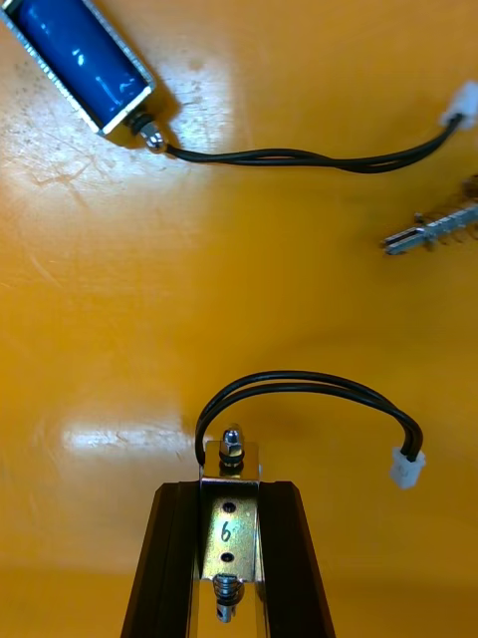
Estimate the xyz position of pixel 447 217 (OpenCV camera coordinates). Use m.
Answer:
(0.049, -0.020, 0.086)

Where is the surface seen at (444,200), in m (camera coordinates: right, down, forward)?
(0.051, -0.026, 0.093)

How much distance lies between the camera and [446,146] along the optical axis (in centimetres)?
8.9

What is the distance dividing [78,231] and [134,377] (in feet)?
0.140

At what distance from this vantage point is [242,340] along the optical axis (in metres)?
0.107

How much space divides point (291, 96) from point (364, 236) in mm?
37

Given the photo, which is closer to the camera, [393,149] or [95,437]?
[393,149]

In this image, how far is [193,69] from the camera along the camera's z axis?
8.6 centimetres

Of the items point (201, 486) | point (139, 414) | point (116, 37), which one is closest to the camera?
point (116, 37)

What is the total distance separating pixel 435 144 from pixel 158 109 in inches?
2.40

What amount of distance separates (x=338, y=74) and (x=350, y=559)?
0.476ft

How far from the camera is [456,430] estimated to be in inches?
4.43

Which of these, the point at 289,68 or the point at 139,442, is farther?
the point at 139,442

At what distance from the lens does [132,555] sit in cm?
13.6

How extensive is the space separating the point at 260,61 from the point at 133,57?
0.093 feet

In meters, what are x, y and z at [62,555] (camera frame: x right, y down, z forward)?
(-0.060, 0.088, 0.138)

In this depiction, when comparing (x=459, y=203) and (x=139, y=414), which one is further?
(x=139, y=414)

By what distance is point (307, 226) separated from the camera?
0.317 feet

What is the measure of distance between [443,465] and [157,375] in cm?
9.0

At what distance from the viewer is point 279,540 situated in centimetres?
8.1

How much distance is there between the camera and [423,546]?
0.419 feet

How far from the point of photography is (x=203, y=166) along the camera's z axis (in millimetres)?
93

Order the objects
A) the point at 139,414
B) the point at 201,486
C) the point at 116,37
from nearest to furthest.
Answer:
1. the point at 116,37
2. the point at 201,486
3. the point at 139,414
